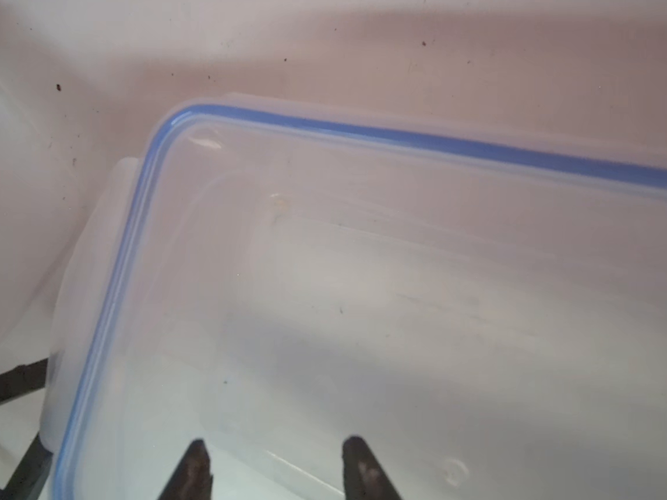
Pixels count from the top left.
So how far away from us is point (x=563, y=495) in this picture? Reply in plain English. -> The distance from the camera to point (x=563, y=495) is 0.169 metres.
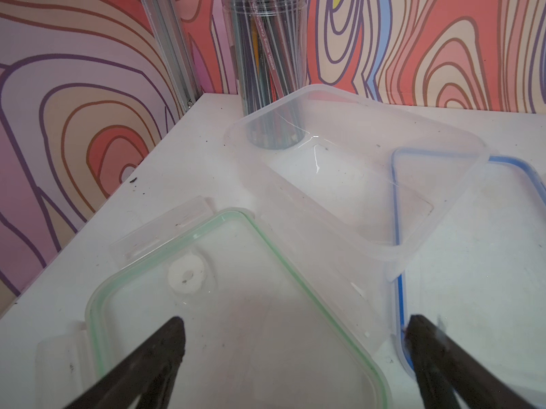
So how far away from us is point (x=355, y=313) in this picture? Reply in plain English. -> The distance from the camera to point (x=355, y=313) is 0.166 metres.
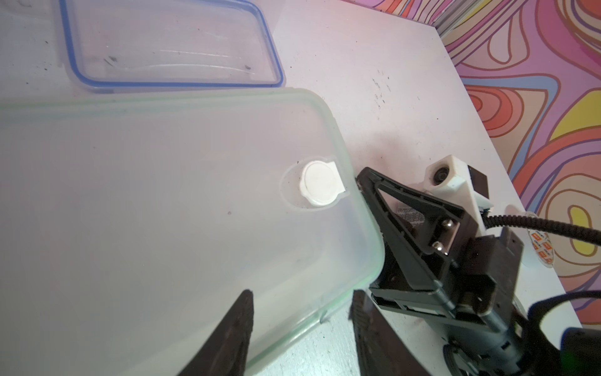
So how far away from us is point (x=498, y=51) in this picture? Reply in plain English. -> The distance from the camera to point (x=498, y=51) is 0.471 metres.
